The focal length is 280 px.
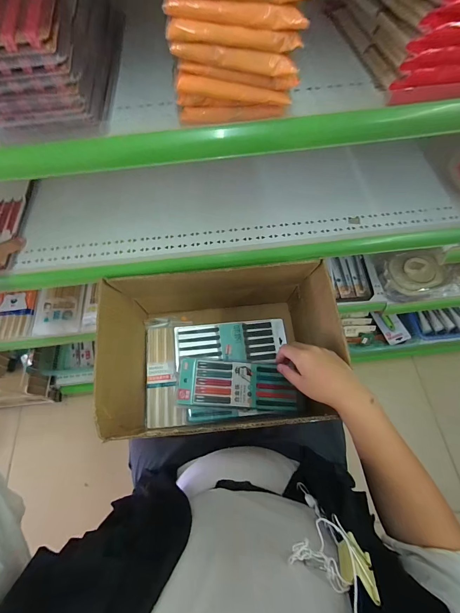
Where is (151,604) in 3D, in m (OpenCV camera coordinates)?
(-0.062, 0.234, 0.219)

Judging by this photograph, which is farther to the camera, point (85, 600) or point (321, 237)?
point (321, 237)

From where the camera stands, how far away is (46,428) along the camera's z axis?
51.05 inches

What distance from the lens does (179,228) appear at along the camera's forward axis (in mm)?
565

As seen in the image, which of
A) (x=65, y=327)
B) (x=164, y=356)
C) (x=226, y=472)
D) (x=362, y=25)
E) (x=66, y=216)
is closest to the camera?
(x=362, y=25)

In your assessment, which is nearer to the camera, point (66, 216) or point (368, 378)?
point (66, 216)

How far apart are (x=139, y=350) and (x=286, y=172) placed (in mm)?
544

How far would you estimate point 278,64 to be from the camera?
0.250 m

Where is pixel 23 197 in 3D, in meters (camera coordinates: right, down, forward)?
(-0.448, -0.237, 0.604)

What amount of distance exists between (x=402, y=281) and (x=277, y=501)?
2.542 ft

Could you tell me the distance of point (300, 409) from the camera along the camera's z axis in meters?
0.682

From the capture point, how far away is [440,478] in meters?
1.296

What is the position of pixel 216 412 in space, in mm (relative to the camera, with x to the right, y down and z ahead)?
(-32, 249, 654)

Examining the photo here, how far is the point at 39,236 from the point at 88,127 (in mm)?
358

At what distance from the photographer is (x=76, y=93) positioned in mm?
264

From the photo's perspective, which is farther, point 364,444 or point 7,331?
point 7,331

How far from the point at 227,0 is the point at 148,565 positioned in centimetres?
47.9

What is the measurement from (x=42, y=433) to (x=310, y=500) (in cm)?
139.4

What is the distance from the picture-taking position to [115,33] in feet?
1.284

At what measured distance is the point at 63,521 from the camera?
1209 millimetres

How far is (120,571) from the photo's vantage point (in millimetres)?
242

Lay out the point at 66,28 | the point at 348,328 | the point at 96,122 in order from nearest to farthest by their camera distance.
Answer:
the point at 66,28 → the point at 96,122 → the point at 348,328

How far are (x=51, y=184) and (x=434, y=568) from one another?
90.3 cm
